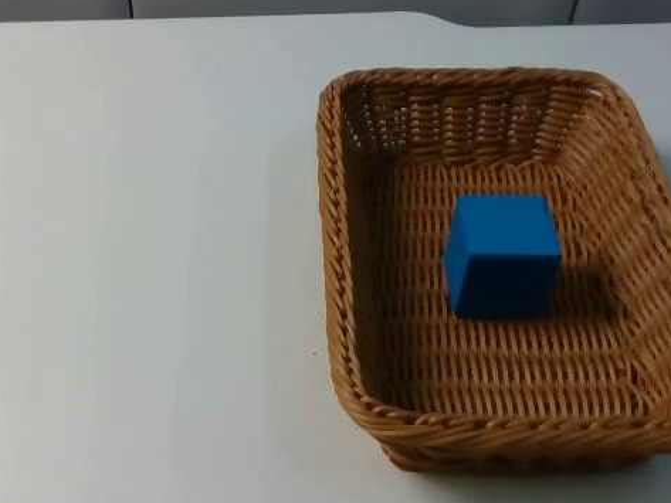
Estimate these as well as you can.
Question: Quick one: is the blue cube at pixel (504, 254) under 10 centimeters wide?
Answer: Yes.

